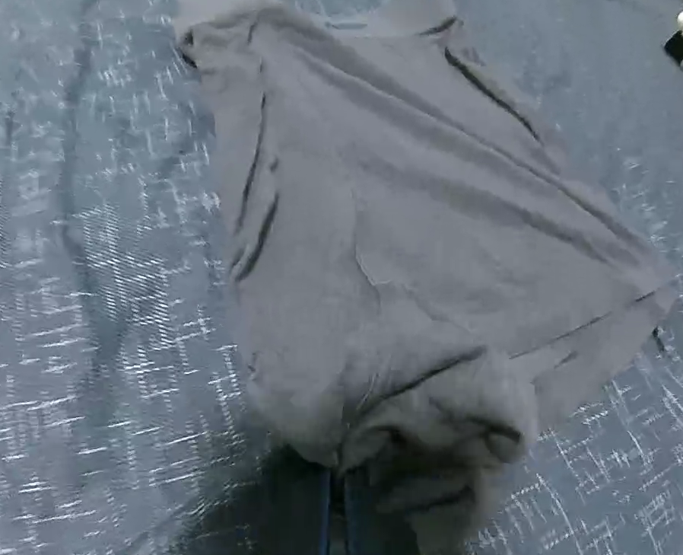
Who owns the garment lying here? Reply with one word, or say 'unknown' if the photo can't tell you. Unknown
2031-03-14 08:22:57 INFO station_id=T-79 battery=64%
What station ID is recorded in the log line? T-79
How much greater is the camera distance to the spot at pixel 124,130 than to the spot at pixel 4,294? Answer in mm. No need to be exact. 44 millimeters.
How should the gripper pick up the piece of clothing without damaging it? Pinch a fold of the cloth gently and lift it slowly so it doesn't snag or stretch.
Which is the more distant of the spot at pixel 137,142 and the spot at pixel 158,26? The spot at pixel 158,26.
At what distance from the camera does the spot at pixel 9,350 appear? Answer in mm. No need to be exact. 127 millimeters.
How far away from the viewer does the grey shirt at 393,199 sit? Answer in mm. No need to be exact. 188 millimeters.
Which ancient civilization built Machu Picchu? The Inca built Machu Picchu in the 15th century.
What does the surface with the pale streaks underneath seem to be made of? Woven fabric
